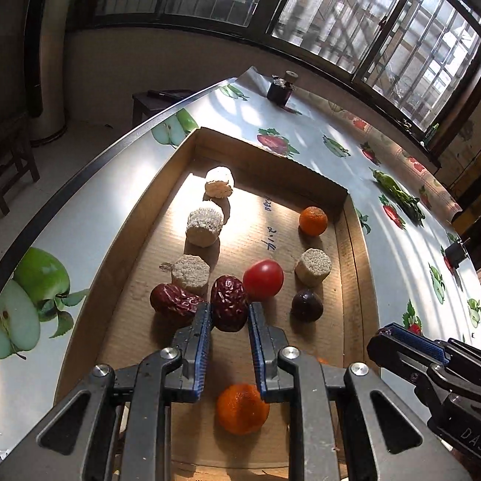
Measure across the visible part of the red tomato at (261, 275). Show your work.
True size ≈ 2.8 cm
Edges: (256, 262), (271, 297)
Size in pixels = √((271 - 256)² + (297 - 262)²) = 38 px
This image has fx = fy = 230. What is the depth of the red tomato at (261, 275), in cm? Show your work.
Distance from the camera = focal length · true size / size in pixels = 230 · 2.8 / 38 = 16.9 cm
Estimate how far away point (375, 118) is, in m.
0.898
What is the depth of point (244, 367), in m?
0.142
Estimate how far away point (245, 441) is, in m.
0.112
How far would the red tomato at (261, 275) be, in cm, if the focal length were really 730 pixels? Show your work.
Distance from the camera = focal length · true size / size in pixels = 730 · 2.8 / 38 = 53.8 cm
